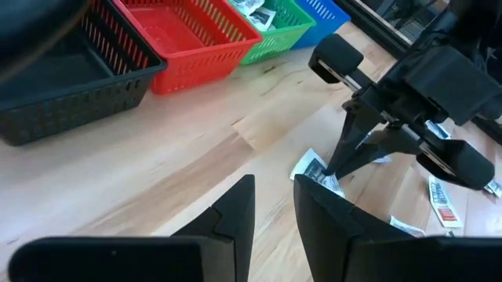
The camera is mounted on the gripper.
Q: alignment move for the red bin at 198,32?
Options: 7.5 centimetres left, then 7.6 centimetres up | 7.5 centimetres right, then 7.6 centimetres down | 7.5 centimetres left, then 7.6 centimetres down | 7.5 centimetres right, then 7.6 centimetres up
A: 7.5 centimetres left, then 7.6 centimetres up
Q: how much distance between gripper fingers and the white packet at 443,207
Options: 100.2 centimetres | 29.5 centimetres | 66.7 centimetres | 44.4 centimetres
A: 29.5 centimetres
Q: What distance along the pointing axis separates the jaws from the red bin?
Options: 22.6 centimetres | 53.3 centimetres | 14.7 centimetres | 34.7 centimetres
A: 22.6 centimetres
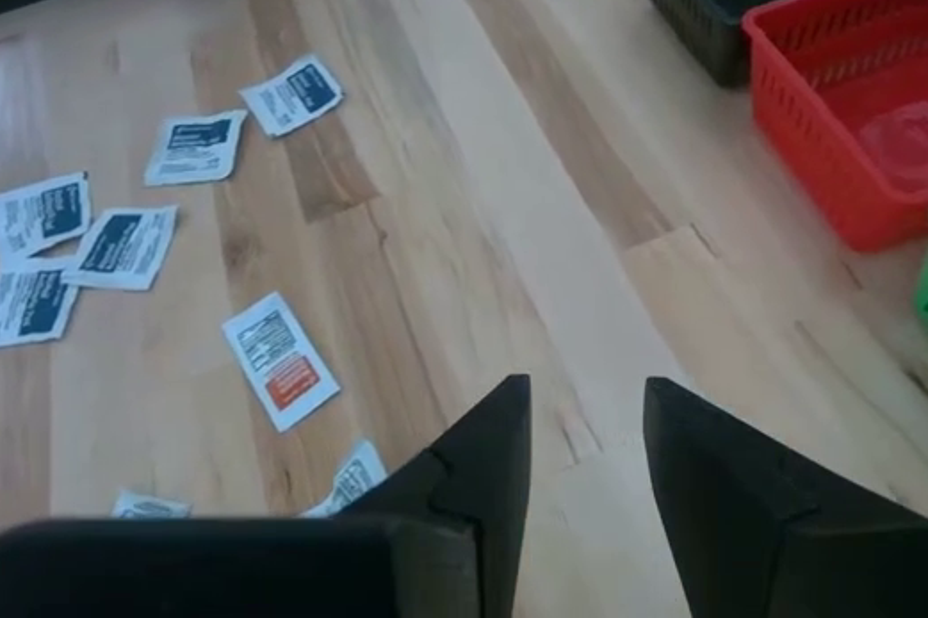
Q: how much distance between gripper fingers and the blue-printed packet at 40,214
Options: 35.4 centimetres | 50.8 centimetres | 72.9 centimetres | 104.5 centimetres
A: 35.4 centimetres
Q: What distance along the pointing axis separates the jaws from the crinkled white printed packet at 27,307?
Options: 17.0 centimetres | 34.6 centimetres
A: 17.0 centimetres
